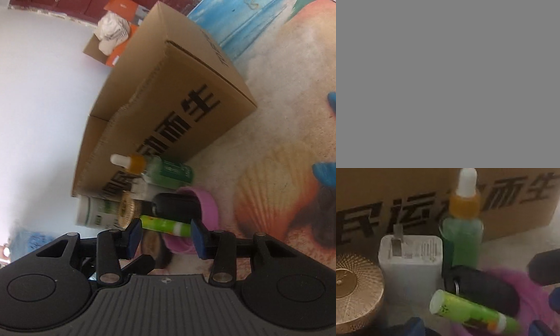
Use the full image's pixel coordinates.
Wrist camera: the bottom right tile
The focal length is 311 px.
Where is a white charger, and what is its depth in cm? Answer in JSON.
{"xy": [411, 260], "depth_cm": 19.3}
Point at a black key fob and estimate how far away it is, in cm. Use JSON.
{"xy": [484, 290], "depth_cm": 20.4}
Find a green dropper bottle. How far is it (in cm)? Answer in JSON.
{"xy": [462, 224], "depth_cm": 20.4}
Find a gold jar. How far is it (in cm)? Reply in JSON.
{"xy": [339, 296], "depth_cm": 16.9}
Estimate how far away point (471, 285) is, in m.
0.201
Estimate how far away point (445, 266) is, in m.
0.223
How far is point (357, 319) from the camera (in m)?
0.165
